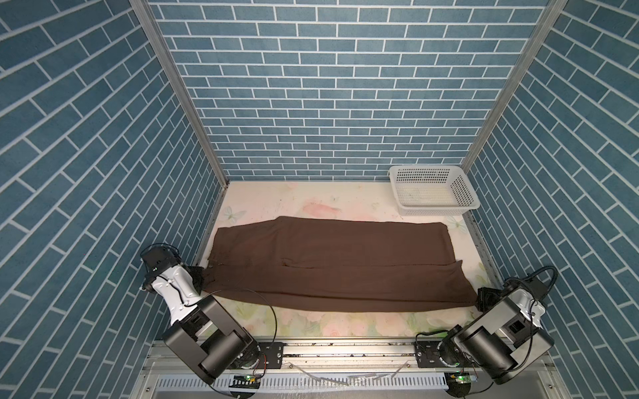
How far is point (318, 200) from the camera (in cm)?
115.8
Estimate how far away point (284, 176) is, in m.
1.254
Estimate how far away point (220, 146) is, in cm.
110.9
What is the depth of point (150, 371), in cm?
72.8
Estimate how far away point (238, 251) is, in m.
0.959
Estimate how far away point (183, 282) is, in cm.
50.3
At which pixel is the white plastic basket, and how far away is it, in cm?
(418, 190), 120.0 cm
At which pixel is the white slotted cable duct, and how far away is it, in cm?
(268, 383), 71.2 cm
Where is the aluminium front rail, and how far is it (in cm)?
(153, 356), 75.7 cm
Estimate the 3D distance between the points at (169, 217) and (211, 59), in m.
0.561
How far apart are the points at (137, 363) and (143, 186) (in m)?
0.517
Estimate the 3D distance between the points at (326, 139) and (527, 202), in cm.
78.2
